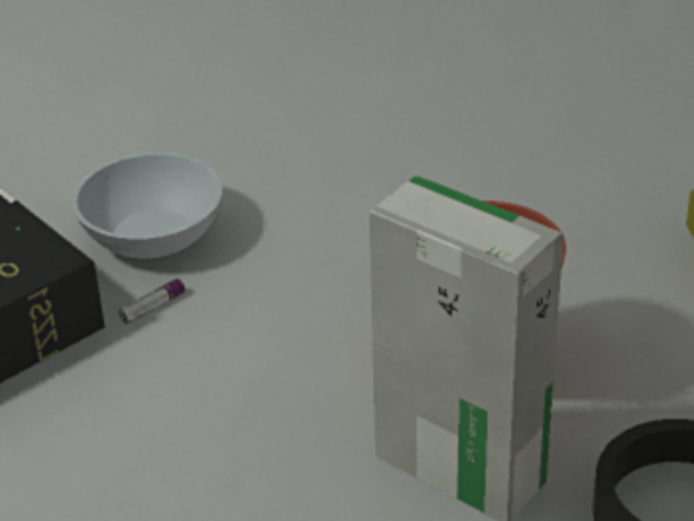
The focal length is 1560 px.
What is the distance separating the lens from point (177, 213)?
1029mm

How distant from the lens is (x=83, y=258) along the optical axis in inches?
35.95

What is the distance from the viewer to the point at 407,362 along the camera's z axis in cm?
79.0

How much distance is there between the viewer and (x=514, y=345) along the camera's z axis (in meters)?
0.734

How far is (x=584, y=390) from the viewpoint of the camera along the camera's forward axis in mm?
888

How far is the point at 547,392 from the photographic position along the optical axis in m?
0.786

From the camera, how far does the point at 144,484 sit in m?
0.838

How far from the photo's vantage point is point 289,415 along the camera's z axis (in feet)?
2.879
